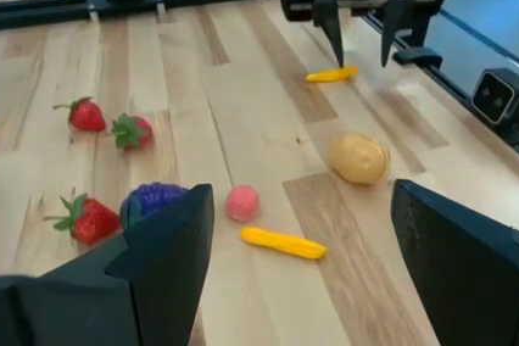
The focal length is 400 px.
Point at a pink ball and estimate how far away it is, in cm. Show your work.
Position in the image: (243, 195)
Opposite edges: (237, 219), (248, 185)
Size in the image = sqrt((248 - 237)^2 + (219 - 185)^2) = 36 px
Actual size ≈ 2.9 cm
Distance = focal length * actual size / size in the image = 400 * 2.9 / 36 = 32.2 cm
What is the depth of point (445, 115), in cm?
43.3
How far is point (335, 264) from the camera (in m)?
0.291
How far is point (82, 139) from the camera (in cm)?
40.6
